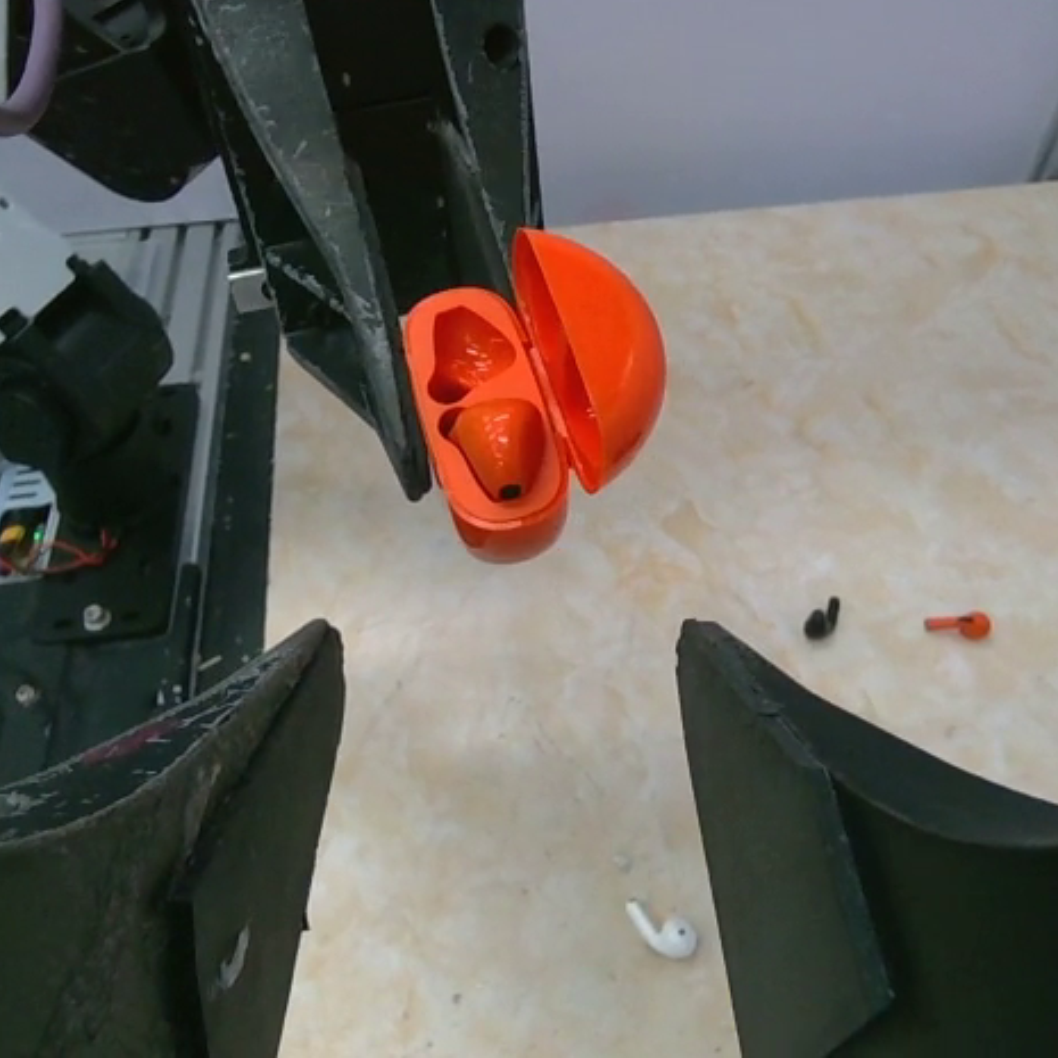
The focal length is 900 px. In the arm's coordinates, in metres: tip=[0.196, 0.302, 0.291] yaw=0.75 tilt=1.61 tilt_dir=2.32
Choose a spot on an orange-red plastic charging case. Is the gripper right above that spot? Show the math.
Orange-red plastic charging case: at (535, 392)
Going straight down, the gripper lands at: (508, 1032)
Offset right in the picture ≈ 0.003 m
Offset up in the picture ≈ 0.028 m
Picture right, in the arm's axes = (cos(yaw), sin(yaw)) = (cos(0.75), sin(0.75)) = (0.732, 0.682)
Picture up, in the arm's axes = (-sin(yaw), cos(yaw)) = (-0.682, 0.732)
Move = offset right · picture right + offset up · picture up = 0.003 · (0.732, 0.682) + 0.028 · (-0.682, 0.732) = (-0.017, 0.023) m
New position = tip + move = (0.196, 0.302) + (-0.017, 0.023) = (0.179, 0.325) m
Distance to move = √((-0.017)² + 0.023²) = 0.029 m
Lined up (within 0.02 m)? 0.029 ≥ 0.02, so no
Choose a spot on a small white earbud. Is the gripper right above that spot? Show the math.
Small white earbud: at (672, 938)
Going straight down, the gripper lands at: (508, 1032)
Offset right in the picture ≈ 0.069 m
Offset up in the picture ≈ 0.033 m
Picture right, in the arm's axes = (cos(yaw), sin(yaw)) = (cos(0.75), sin(0.75)) = (0.732, 0.682)
Picture up, in the arm's axes = (-sin(yaw), cos(yaw)) = (-0.682, 0.732)
Move = offset right · picture right + offset up · picture up = 0.069 · (0.732, 0.682) + 0.033 · (-0.682, 0.732) = (0.028, 0.071) m
New position = tip + move = (0.196, 0.302) + (0.028, 0.071) = (0.224, 0.373) m
Distance to move = √(0.028² + 0.071²) = 0.076 m
Lined up (within 0.02 m)? 0.076 ≥ 0.02, so no
